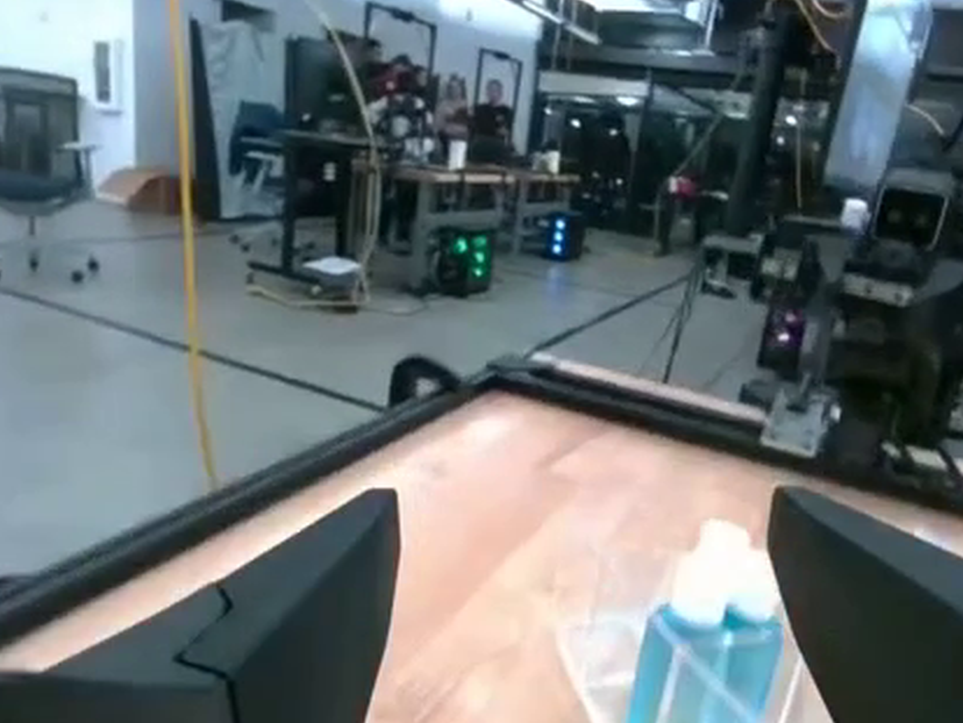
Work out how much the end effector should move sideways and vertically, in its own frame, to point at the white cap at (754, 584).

91 mm to the right, then 130 mm down

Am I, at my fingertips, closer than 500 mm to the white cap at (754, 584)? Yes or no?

yes

